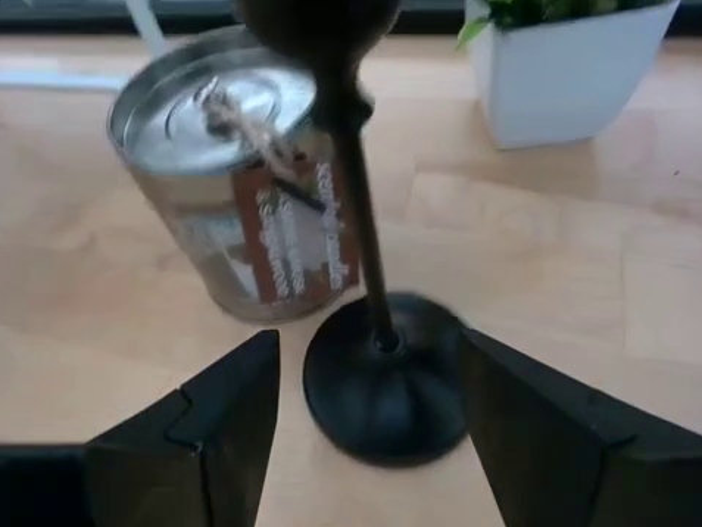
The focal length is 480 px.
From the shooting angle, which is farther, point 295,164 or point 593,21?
point 593,21

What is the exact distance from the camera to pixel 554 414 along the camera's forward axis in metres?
0.07

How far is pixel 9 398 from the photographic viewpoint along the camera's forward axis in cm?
20.2

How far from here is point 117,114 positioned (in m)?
0.16

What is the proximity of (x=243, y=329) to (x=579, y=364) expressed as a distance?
13.7 centimetres

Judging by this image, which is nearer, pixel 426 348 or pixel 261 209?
pixel 261 209

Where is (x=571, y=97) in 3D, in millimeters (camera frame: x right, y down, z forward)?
(93, -70, 209)

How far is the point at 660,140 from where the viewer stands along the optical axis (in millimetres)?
248

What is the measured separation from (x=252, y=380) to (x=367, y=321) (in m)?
0.12

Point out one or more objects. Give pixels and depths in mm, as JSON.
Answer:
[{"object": "silver holder", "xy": [237, 174], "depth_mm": 135}]

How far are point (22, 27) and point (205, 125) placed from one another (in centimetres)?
39.0

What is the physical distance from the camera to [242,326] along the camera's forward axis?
0.693 feet

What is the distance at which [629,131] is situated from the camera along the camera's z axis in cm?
25.4

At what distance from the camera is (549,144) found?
24.2cm

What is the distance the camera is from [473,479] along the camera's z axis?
0.17 m

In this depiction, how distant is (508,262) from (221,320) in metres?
0.13

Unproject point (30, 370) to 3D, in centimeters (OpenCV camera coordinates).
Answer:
(-14.9, 5.0, 20.9)

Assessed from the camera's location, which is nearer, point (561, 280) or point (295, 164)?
point (295, 164)
